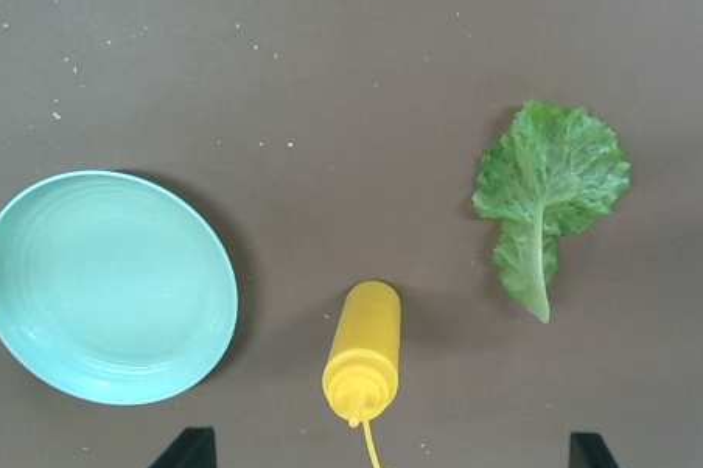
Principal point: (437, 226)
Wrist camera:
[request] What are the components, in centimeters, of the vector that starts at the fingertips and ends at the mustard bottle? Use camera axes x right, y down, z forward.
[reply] (-3.5, 2.4, 20.1)
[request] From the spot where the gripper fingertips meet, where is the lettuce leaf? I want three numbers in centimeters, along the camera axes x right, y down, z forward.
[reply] (10.3, -10.2, 30.7)
